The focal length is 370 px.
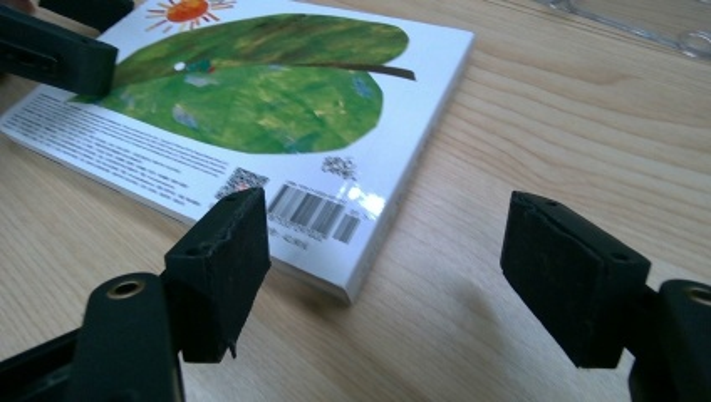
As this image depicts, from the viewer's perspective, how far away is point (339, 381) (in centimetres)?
10.6

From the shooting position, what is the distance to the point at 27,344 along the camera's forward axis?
118mm

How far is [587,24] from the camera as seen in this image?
0.597 ft

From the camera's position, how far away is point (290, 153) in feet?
0.441

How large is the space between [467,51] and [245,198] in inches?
4.85

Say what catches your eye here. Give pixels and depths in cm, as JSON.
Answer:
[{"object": "book", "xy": [252, 92], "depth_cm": 15.3}]

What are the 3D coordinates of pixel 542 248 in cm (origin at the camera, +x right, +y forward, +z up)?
(4.1, 8.0, -1.1)

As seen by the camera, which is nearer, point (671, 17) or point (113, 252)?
point (113, 252)

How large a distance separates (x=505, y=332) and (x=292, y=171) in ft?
0.277

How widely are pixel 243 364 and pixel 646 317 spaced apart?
101 mm

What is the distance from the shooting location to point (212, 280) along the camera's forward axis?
0.065m

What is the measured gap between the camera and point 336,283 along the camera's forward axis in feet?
0.355

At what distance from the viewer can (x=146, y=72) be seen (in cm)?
17.0

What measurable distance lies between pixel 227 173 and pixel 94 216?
0.067 metres

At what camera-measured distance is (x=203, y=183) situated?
12.0 cm

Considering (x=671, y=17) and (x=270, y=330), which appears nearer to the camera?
(x=270, y=330)

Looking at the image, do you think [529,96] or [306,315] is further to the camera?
[529,96]

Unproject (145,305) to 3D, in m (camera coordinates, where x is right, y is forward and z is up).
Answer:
(-0.034, 0.058, -0.017)
